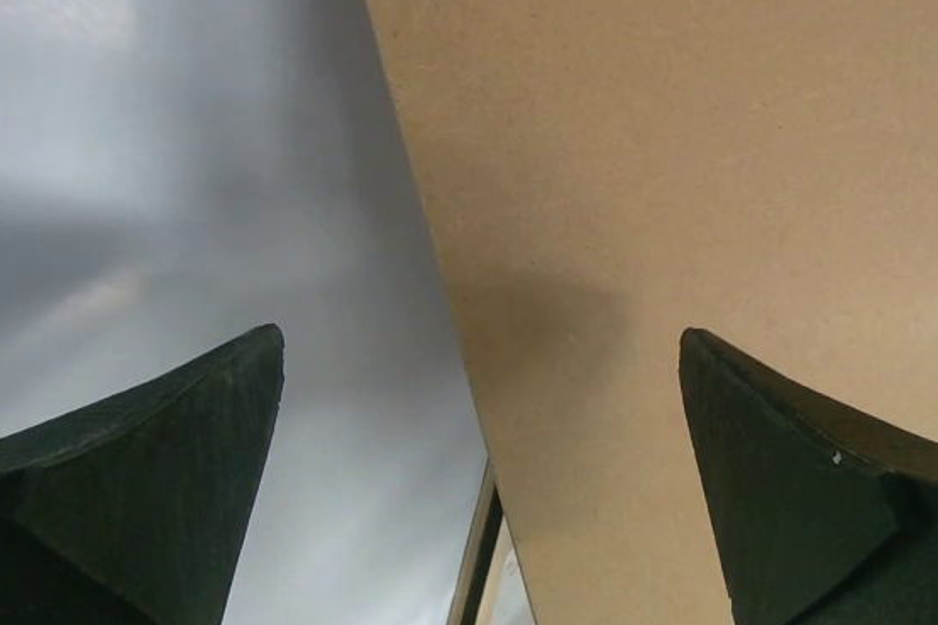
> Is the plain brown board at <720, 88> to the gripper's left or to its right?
The side of the gripper that the plain brown board at <720, 88> is on is the right.
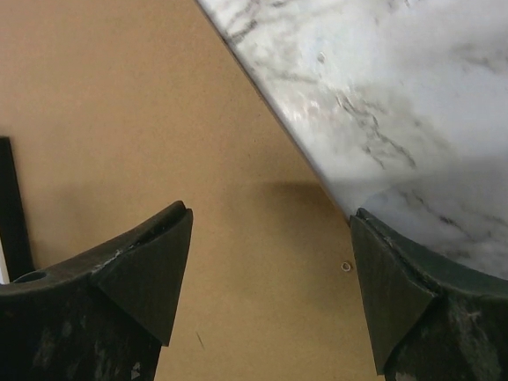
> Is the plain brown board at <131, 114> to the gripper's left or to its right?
The side of the gripper that the plain brown board at <131, 114> is on is the left.
